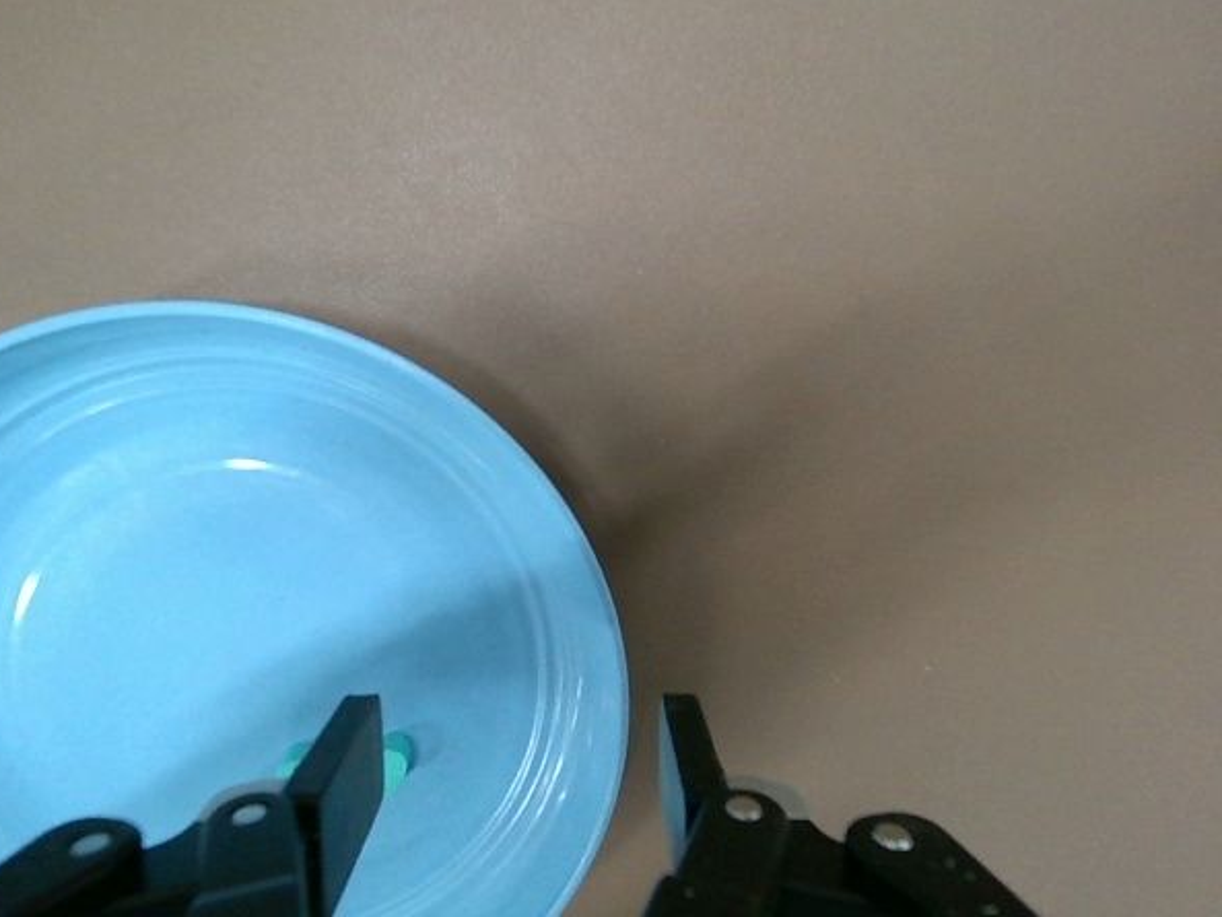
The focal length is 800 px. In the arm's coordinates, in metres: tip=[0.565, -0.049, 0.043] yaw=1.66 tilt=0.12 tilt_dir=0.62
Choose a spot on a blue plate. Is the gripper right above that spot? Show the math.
Blue plate: pixel (151, 547)
Where the gripper would land: (518, 645)
Gap right in the picture: about -0.090 m
Gap up in the picture: about 0.029 m
Picture right, in the arm's axes = (cos(yaw), sin(yaw)) = (cos(1.66), sin(1.66)) = (-0.089, 0.996)
Picture up, in the arm's axes = (-sin(yaw), cos(yaw)) = (-0.996, -0.089)
Move = gap right * picture right + gap up * picture up = -0.090 * (-0.089, 0.996) + 0.029 * (-0.996, -0.089) = (-0.021, -0.092) m
New position = tip + move = (0.565, -0.049) + (-0.021, -0.092) = (0.544, -0.141) m
Length of the move = sqrt((-0.021)^2 + (-0.092)^2) = 0.094 m
Lined up (within 0.02 m)? 0.094 >= 0.02, so no
